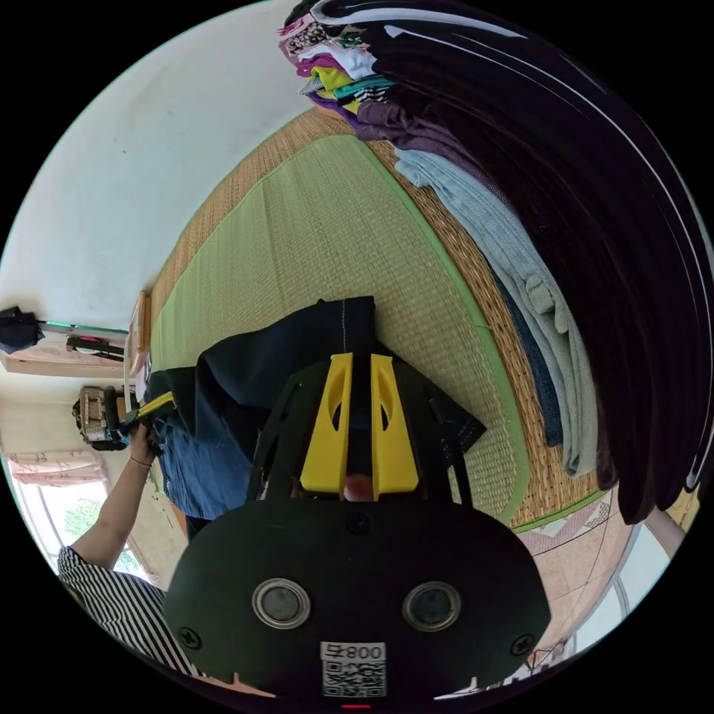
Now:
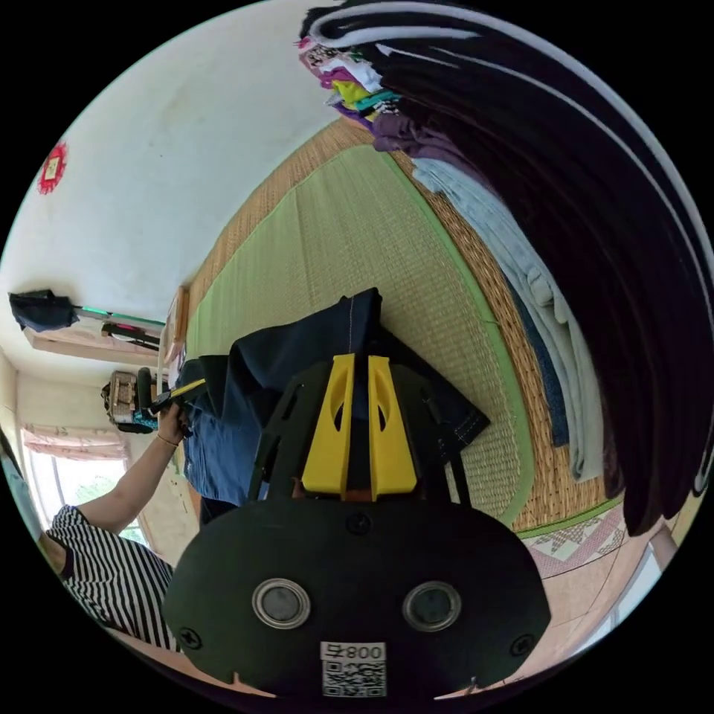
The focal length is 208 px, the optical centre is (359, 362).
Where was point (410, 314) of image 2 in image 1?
[395, 318]
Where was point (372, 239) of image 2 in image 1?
[349, 235]
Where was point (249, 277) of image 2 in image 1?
[213, 279]
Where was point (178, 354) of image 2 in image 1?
[144, 365]
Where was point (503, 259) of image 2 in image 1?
[499, 262]
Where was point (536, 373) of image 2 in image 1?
[528, 376]
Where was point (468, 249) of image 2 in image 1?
[455, 248]
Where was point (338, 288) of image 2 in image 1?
[312, 290]
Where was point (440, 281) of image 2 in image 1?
[427, 282]
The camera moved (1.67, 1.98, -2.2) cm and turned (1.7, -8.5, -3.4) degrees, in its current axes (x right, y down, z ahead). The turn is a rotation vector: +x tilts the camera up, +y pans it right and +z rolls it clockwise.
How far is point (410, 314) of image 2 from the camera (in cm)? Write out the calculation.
Same point in image 1: (395, 318)
Lens distortion: small
Corrected for the turn = (395, 318) rotated by (-1.7, 8.5, 3.4) degrees = (430, 326)
Shift in x = 430 - 410 = 20 px
Pixels from centre = 430 - 359 = 71 px
Depth = (focal length * move right - pixels from centre * move ahead) / shift = (208 * 1.67 - 71 * (-2.2)) / 20 = (347.36 - (-156.2)) / 20 = 503.56 / 20 = 25.2 cm
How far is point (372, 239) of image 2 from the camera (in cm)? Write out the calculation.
Same point in image 1: (349, 235)
Lens distortion: too large to triangulate
Depth by eye ~ 29.5 cm
